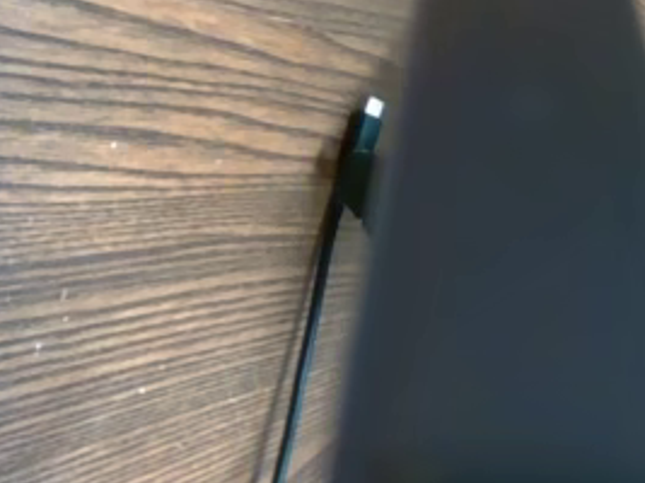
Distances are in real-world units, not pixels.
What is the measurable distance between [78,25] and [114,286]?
0.238 feet

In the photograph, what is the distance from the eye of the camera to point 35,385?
0.221 meters

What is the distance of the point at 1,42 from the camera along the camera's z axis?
0.626ft

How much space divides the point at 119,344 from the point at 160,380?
0.023 meters

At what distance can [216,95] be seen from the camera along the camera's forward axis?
24.8 cm

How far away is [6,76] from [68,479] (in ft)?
0.370

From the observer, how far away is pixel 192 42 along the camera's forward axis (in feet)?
0.771

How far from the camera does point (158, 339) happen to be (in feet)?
0.828

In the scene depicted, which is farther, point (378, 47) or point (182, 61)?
point (378, 47)

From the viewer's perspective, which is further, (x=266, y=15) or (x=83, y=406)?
(x=266, y=15)

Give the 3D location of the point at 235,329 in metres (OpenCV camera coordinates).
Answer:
(-0.028, 0.030, 0.281)

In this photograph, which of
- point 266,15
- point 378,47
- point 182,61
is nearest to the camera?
point 182,61

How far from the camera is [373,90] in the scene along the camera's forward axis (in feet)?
1.038

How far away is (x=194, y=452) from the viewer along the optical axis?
0.278 metres

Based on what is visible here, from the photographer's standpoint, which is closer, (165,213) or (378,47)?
(165,213)

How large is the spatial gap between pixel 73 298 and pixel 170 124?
55mm

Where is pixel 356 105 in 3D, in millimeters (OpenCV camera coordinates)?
(14, -54, 308)

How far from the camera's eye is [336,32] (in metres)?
0.288

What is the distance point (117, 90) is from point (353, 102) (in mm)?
111

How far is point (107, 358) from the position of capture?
0.239 metres

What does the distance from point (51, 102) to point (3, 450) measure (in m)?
0.089

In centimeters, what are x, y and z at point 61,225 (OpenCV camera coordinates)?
(-6.5, -0.5, 21.6)

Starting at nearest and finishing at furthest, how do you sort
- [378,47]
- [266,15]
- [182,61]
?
[182,61] < [266,15] < [378,47]
